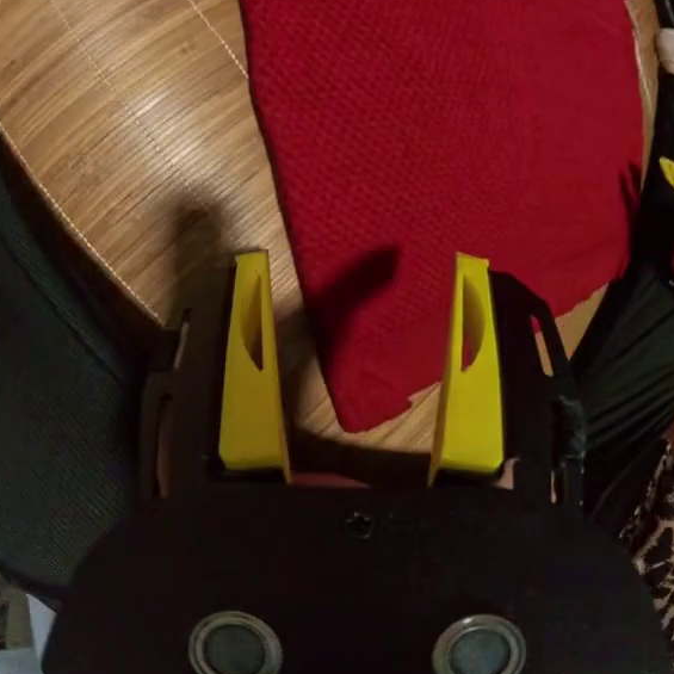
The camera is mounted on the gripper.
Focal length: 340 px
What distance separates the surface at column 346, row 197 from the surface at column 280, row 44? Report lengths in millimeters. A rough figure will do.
111
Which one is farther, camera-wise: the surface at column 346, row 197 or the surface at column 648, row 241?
surface at column 648, row 241
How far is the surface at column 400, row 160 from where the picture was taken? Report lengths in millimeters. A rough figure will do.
203
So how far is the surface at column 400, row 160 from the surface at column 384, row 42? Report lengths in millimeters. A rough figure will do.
87
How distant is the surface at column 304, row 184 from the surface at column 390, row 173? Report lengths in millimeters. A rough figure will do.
60
